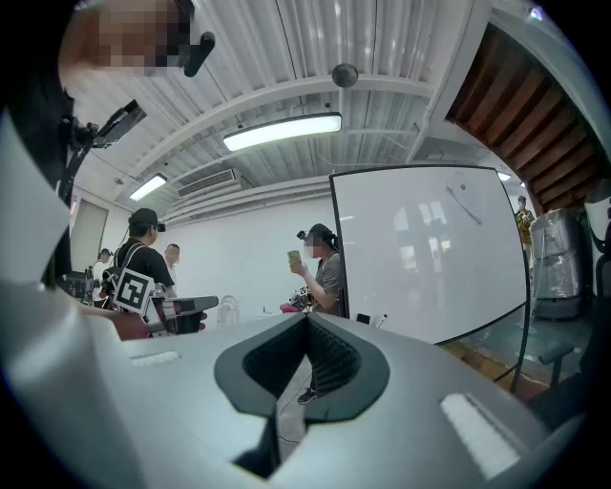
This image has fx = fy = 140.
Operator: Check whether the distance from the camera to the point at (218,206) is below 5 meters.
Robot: Yes.
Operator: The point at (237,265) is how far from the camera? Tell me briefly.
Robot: 2.53 meters, roughly.
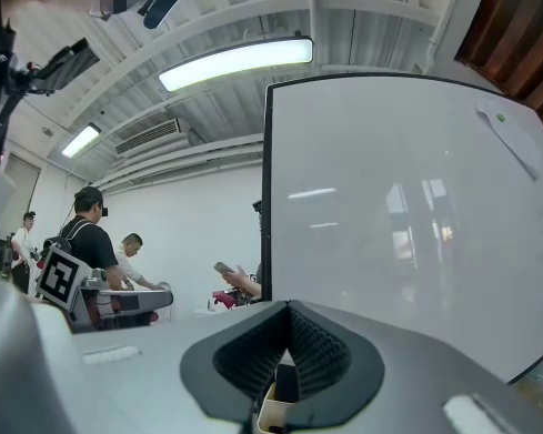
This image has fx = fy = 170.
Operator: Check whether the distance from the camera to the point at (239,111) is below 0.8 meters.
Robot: No.
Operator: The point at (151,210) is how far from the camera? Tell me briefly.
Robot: 2.68 meters, roughly.
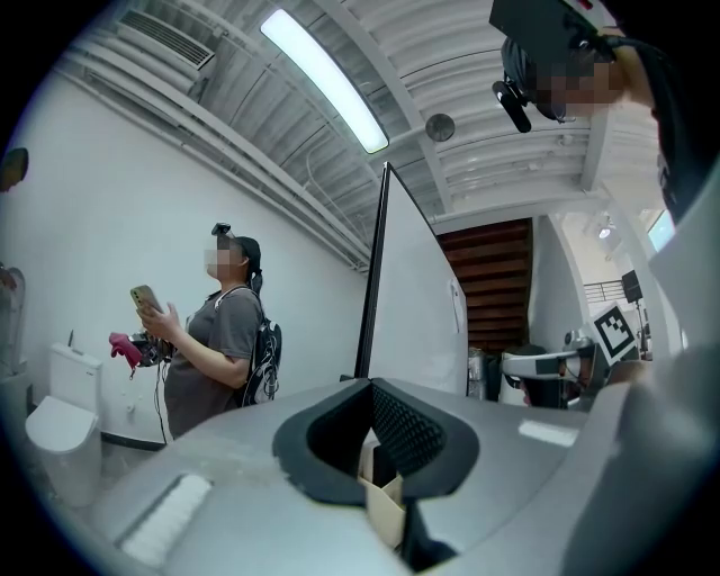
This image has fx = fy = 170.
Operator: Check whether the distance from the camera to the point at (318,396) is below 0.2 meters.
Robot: Yes.
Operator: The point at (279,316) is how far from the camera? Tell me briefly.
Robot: 1.60 meters, roughly.
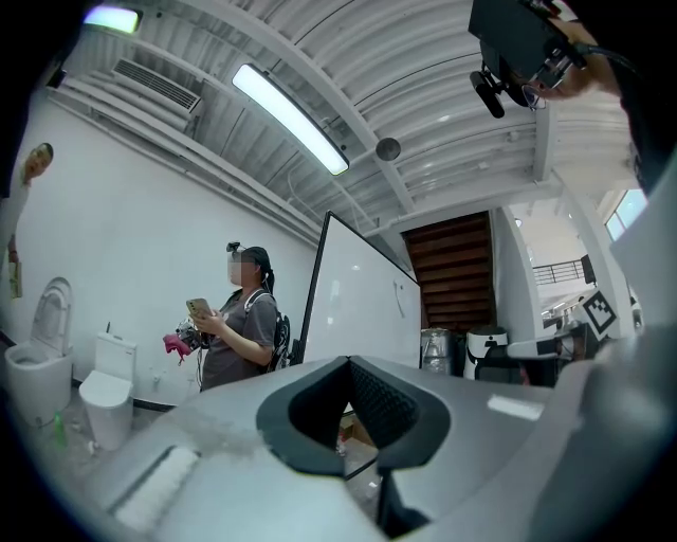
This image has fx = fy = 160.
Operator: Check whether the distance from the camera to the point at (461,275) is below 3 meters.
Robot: Yes.
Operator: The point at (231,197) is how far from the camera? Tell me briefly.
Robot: 1.67 meters, roughly.
